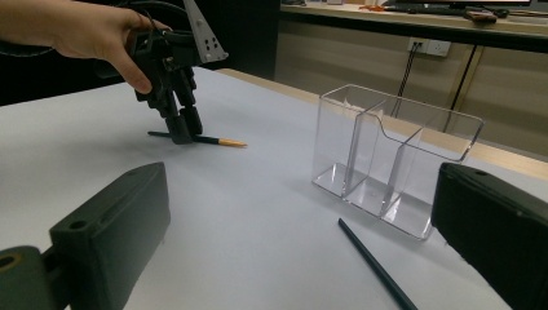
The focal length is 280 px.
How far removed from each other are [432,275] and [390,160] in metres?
0.09

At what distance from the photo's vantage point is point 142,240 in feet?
0.24

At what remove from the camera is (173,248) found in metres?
0.23

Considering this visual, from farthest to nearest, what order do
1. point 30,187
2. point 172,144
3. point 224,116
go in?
point 224,116, point 172,144, point 30,187

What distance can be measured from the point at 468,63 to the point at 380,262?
54.50 inches

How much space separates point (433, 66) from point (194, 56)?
1.37 meters

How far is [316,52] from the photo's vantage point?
173.6 centimetres

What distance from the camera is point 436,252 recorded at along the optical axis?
0.772ft

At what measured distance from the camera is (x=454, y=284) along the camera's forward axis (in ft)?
0.69

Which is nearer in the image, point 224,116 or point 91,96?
point 224,116

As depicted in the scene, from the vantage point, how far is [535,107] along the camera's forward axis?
46.14 inches

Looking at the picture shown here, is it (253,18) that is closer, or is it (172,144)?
(172,144)

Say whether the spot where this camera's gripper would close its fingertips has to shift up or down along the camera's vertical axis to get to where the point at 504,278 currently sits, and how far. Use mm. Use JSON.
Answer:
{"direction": "down", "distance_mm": 24}

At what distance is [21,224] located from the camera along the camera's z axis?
256 millimetres

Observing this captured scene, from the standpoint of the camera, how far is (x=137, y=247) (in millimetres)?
70

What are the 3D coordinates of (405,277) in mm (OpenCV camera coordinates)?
(102, 95, 215)

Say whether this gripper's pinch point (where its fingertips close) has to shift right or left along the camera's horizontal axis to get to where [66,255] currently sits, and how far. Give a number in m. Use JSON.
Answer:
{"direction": "left", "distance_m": 0.049}

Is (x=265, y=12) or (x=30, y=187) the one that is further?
(x=265, y=12)

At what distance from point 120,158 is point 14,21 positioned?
166 millimetres

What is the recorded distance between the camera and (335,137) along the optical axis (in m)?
0.27

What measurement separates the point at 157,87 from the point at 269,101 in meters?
0.24

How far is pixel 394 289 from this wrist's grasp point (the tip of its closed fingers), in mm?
149

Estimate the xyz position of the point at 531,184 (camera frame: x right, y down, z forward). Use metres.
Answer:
(0.296, 0.034, 0.320)

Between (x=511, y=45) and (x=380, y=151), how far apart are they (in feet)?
3.04

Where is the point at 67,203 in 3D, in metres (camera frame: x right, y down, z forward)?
(-0.206, 0.050, 0.280)

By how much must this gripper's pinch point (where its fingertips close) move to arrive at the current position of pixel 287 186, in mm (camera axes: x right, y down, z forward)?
(7, 29, 196)

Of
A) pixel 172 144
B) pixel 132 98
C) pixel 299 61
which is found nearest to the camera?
pixel 172 144
